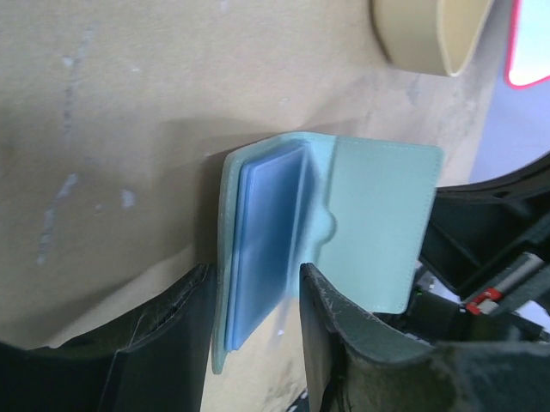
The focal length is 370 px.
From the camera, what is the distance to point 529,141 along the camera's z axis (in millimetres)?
593

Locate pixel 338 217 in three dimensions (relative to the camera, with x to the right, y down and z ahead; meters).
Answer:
(0.034, 0.006, 0.199)

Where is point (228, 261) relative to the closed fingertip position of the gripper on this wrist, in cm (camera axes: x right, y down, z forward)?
(-1.2, -0.4, 0.2)

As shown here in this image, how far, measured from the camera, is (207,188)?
162mm

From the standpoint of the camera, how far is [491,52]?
1.639 feet

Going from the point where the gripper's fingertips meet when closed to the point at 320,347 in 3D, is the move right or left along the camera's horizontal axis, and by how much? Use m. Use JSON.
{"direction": "right", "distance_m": 0.018}

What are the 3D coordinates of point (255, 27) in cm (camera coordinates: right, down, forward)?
(-0.8, -7.5, 15.6)

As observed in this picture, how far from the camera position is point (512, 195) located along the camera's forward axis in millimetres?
205

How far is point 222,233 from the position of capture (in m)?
0.148

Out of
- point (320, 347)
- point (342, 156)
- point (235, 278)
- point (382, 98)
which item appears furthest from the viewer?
point (382, 98)

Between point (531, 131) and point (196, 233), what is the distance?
63.0 centimetres

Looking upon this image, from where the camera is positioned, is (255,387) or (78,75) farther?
(255,387)

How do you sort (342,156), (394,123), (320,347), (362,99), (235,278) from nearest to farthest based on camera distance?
1. (320,347)
2. (235,278)
3. (342,156)
4. (362,99)
5. (394,123)

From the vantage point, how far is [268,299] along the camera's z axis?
185 mm

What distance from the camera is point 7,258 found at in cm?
10.7

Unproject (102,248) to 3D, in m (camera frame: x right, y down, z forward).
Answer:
(-0.061, 0.015, 0.131)

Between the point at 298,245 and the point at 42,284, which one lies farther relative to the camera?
the point at 298,245

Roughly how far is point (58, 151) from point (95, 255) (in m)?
0.039

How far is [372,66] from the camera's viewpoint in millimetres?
247

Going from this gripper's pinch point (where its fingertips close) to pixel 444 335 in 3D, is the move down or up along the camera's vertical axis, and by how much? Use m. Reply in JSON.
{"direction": "down", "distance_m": 0.131}

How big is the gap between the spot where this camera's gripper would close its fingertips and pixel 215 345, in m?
0.042

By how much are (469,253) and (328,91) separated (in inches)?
5.11

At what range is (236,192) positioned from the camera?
0.145 meters

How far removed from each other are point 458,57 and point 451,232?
127mm

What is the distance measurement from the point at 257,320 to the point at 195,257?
0.143ft
